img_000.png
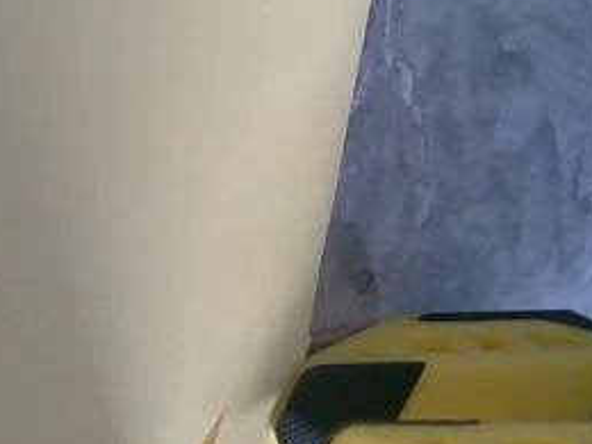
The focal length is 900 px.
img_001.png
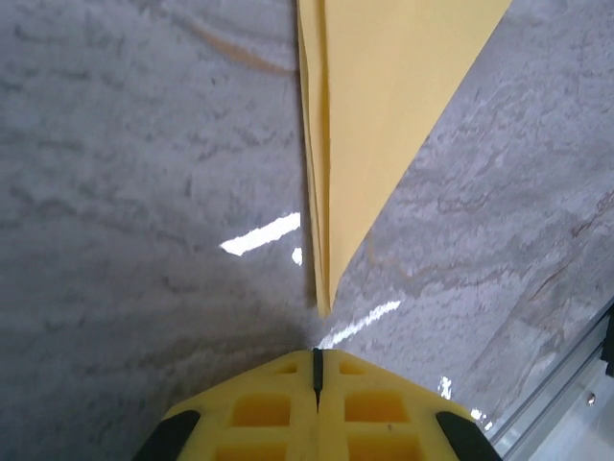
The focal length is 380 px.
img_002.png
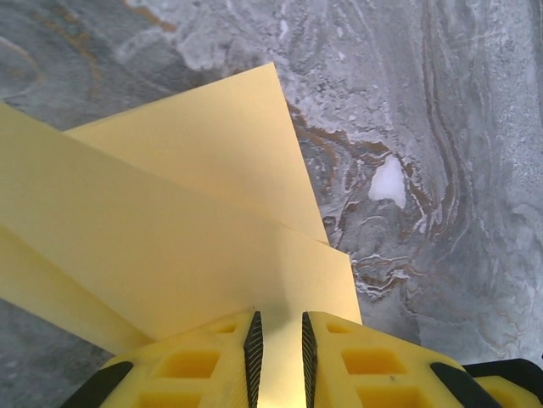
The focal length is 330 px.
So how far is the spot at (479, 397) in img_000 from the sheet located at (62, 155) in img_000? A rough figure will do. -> 103 millimetres
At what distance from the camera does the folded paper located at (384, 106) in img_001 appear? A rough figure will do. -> 85 millimetres
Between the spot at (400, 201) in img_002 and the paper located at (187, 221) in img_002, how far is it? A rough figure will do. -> 84 millimetres
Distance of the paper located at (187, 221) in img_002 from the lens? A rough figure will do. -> 79 millimetres
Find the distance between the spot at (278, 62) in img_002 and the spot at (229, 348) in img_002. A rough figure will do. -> 73 millimetres
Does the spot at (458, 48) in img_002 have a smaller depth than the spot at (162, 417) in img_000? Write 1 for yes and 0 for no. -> 0
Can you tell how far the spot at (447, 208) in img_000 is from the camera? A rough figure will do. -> 186 millimetres
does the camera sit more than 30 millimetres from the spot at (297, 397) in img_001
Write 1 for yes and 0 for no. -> 1
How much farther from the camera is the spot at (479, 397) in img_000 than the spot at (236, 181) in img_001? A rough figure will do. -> 90 millimetres
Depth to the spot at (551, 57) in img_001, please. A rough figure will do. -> 125 millimetres
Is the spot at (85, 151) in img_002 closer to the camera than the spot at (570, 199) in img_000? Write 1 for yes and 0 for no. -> 1
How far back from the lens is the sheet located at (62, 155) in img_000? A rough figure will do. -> 81 millimetres
